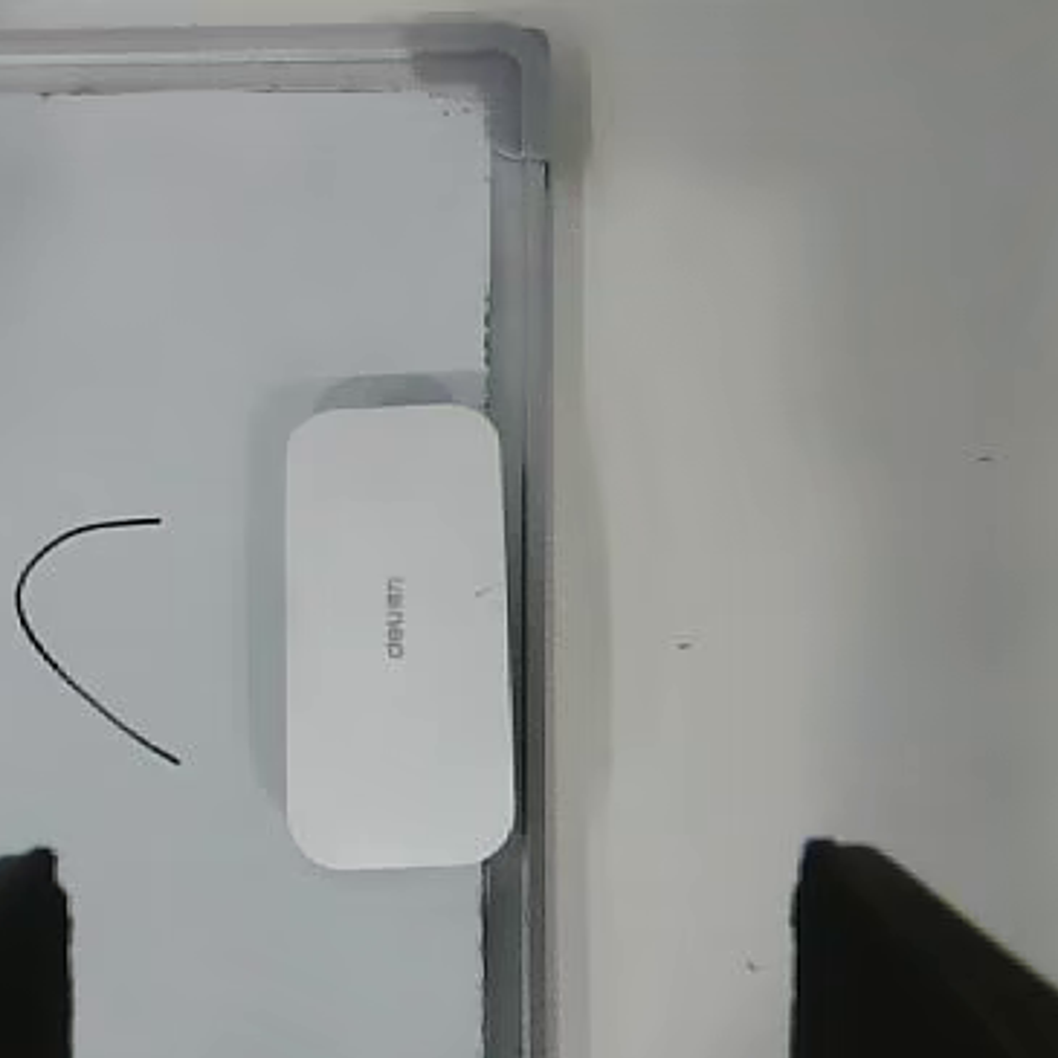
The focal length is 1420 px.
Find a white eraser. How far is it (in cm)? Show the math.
Location: (401, 668)
Opposite edges: (396, 407), (402, 865)
Apparent span = sqrt((402 - 396)^2 + (865 - 407)^2) = 458 px
Actual span: about 13.3 cm
Distance from the camera = focal length * actual span / apparent span = 1420 * 13.3 / 458 = 41.2 cm
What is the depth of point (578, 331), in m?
0.441
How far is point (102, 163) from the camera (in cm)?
45.5
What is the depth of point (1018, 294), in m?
0.437
